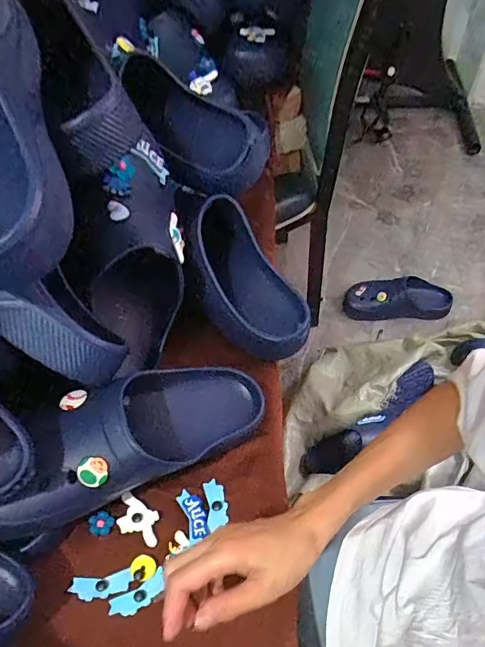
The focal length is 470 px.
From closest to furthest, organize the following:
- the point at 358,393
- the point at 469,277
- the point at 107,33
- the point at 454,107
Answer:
the point at 107,33, the point at 358,393, the point at 469,277, the point at 454,107

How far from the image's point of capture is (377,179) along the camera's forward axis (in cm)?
182.2

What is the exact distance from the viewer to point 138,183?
0.536m

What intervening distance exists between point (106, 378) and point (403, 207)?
1474mm

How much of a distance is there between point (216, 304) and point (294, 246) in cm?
93.6

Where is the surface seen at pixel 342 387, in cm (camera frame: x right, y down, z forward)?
(26.1, 17.7, 117.9)

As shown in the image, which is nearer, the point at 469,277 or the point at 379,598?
the point at 379,598

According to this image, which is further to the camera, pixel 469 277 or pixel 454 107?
pixel 454 107

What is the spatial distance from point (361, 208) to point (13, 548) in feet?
5.060

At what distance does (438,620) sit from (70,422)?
1.340 feet

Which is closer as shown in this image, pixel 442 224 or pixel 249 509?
pixel 249 509

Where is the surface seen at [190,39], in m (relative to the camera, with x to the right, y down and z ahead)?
(-0.070, -0.409, 0.863)

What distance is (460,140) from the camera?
5.950 ft

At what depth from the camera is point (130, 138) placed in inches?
21.12

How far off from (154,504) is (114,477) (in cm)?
9.3

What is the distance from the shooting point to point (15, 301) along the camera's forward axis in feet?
1.331

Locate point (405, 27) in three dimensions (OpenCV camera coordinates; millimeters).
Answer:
(562, -933, 1802)

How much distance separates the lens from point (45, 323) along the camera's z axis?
41.1 centimetres

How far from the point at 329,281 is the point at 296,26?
2.441ft

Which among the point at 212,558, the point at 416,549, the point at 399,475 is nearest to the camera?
the point at 212,558

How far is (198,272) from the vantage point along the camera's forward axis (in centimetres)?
57.3

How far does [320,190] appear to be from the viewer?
1.110 meters

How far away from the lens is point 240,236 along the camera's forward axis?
1.906 ft
